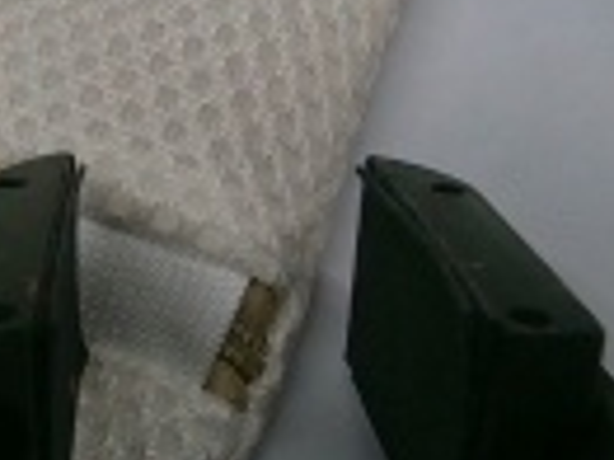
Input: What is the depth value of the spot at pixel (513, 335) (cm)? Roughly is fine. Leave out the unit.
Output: 7
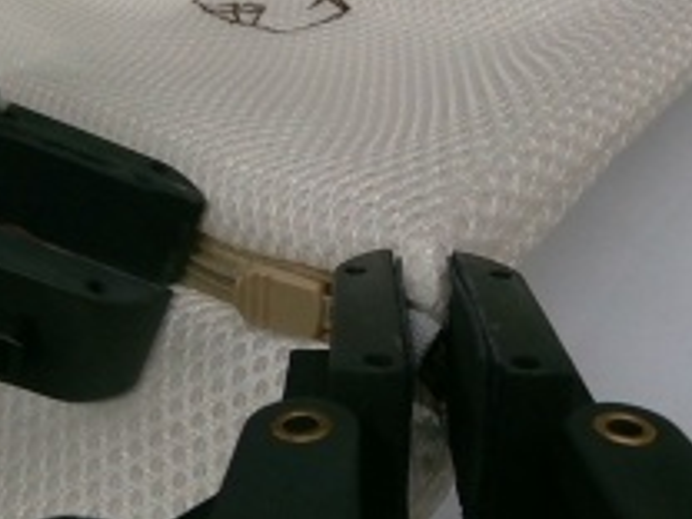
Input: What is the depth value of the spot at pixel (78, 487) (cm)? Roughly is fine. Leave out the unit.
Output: 11
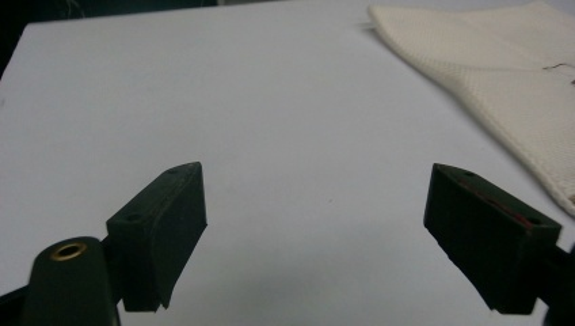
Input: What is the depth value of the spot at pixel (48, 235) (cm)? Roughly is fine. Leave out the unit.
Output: 16
